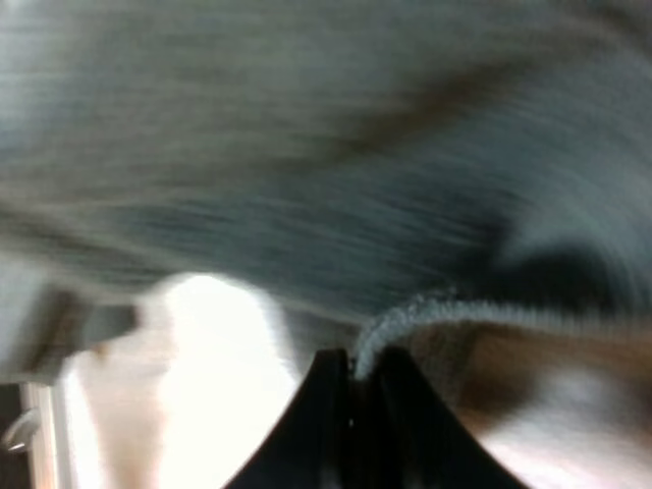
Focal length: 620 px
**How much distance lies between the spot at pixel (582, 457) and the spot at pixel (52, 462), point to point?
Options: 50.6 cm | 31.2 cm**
50.6 cm

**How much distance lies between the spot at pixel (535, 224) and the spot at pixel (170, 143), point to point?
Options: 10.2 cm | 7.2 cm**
10.2 cm

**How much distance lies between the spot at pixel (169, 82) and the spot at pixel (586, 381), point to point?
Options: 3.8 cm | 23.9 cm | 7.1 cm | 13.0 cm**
13.0 cm

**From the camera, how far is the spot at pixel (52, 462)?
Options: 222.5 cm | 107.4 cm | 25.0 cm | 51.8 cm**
51.8 cm

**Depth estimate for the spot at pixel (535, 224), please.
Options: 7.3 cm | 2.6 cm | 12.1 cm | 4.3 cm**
12.1 cm

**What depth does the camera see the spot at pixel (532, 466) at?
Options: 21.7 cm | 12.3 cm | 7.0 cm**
12.3 cm

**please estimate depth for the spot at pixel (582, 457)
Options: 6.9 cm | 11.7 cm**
11.7 cm

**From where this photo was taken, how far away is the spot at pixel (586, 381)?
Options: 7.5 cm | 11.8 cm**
11.8 cm

